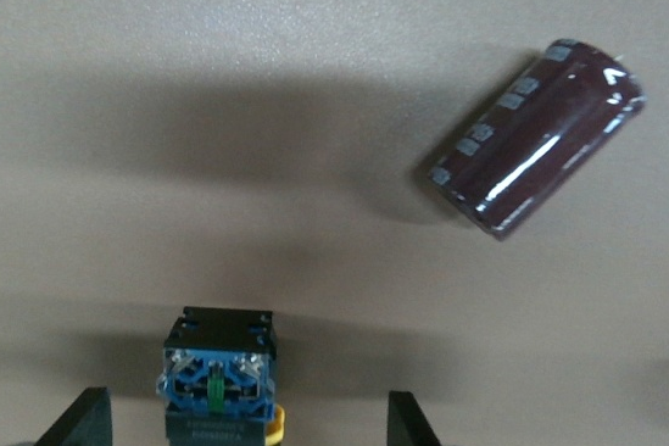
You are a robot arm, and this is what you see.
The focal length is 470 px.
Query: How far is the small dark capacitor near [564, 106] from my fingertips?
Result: Approximately 13.1 centimetres.
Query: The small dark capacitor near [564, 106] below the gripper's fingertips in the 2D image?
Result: No.
